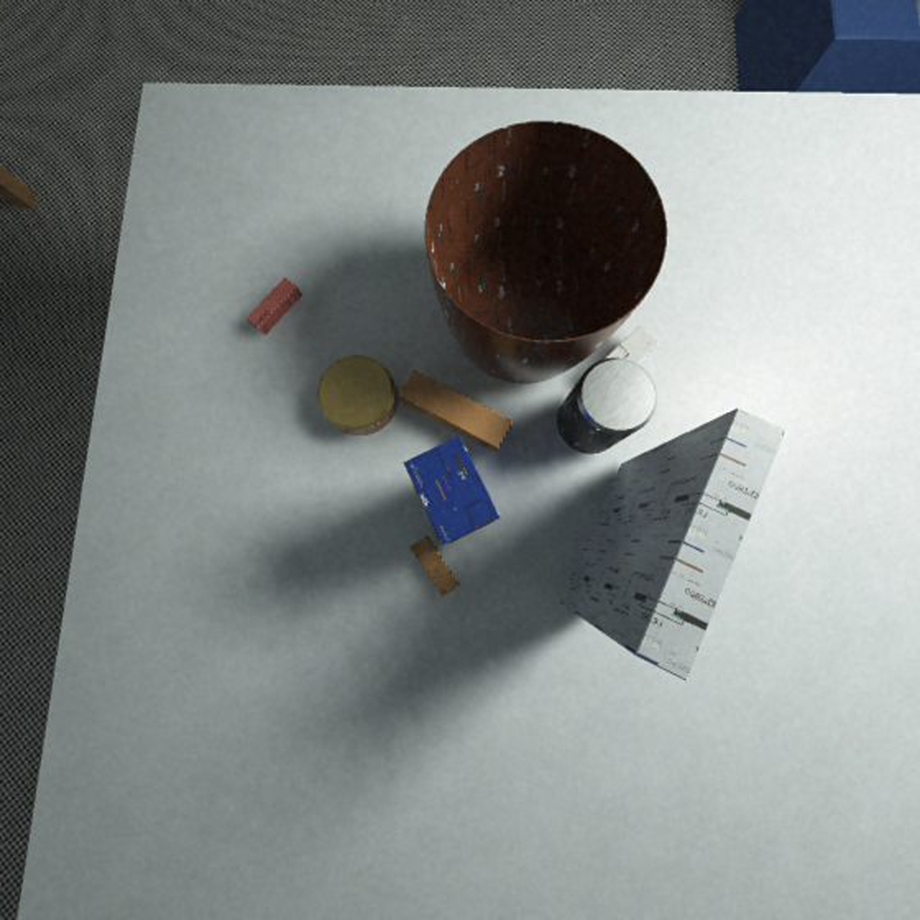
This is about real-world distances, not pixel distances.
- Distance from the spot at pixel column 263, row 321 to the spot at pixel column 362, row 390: 14.6 cm
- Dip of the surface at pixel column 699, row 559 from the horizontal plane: 0°
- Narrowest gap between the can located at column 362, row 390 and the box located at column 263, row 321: 9.7 cm
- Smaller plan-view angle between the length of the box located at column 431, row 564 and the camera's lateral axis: 56°
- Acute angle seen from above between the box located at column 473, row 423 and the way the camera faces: 57°
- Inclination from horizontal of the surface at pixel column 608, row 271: 81°
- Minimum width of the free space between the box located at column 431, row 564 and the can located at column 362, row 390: 12.9 cm
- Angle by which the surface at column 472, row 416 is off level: 0°
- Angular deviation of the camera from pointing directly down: 9°
